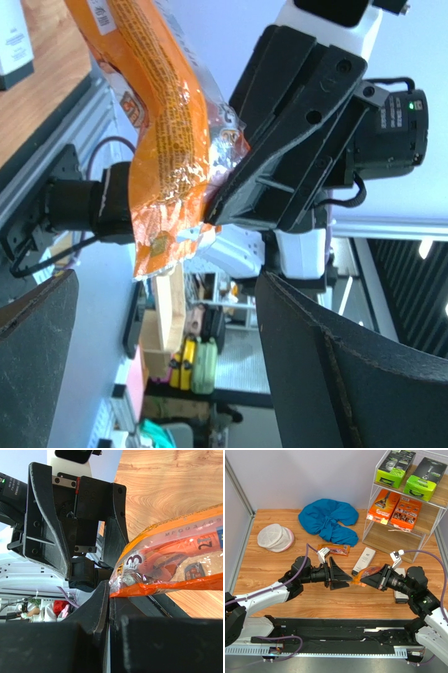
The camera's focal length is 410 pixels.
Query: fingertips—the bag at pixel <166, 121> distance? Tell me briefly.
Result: The gap is 61 mm.
